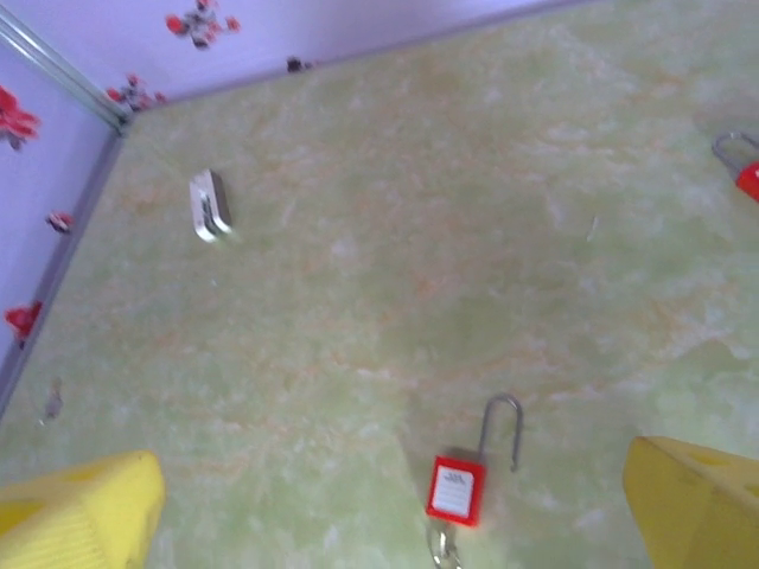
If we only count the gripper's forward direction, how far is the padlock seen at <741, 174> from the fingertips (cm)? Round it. approximately 31 centimeters
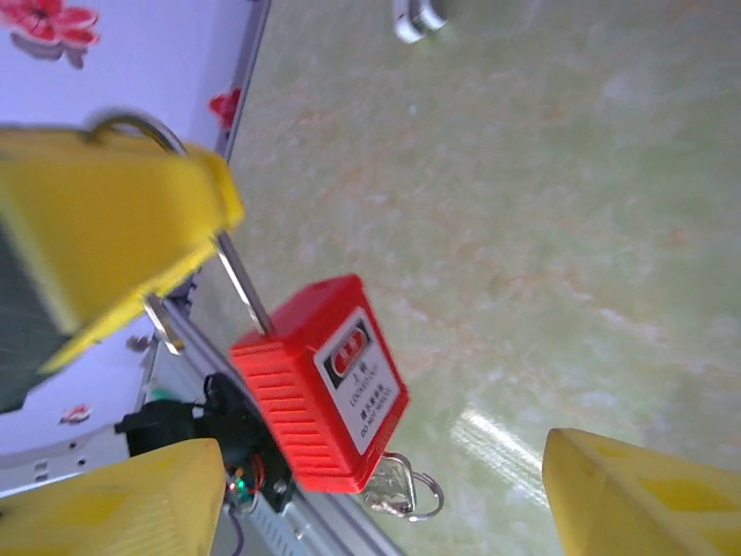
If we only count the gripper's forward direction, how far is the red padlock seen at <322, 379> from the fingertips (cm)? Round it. approximately 2 centimeters
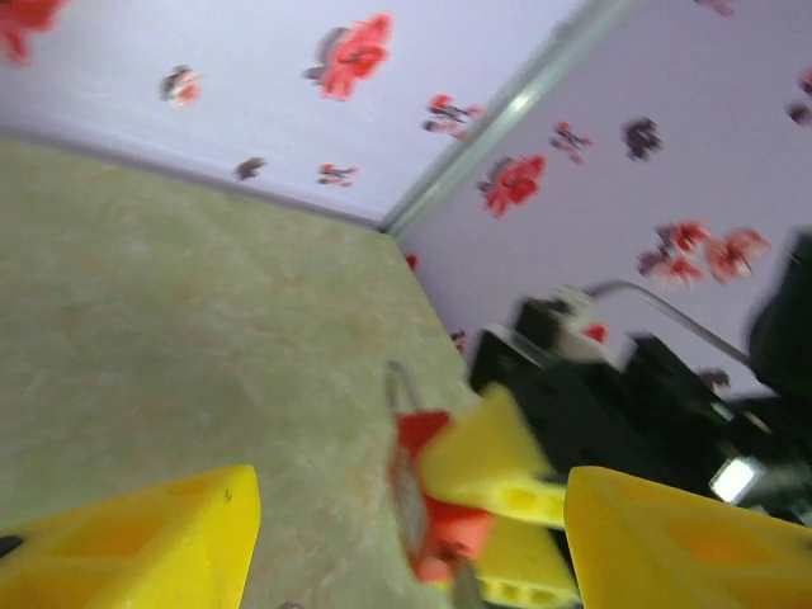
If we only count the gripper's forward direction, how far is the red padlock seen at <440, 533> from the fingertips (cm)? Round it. approximately 3 centimeters
